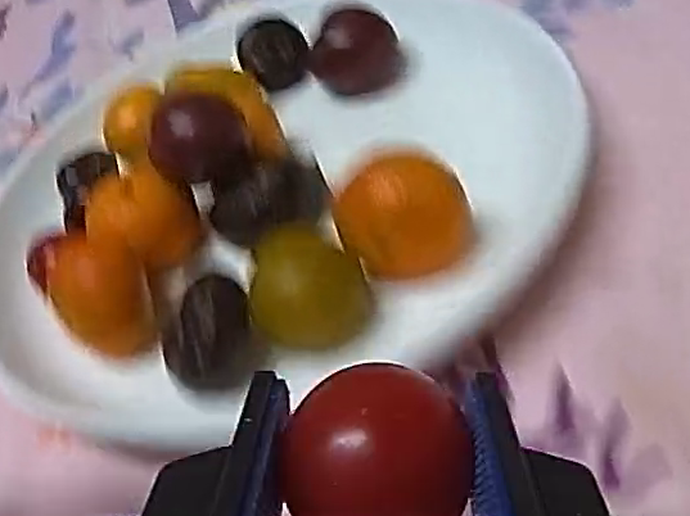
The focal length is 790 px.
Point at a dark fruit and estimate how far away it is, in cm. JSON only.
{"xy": [355, 55], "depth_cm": 33.8}
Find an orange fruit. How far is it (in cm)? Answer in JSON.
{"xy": [405, 217], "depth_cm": 24.0}
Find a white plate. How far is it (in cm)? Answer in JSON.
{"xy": [490, 95], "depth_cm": 31.9}
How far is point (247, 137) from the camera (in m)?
0.285
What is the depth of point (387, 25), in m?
0.341
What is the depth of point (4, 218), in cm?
31.9
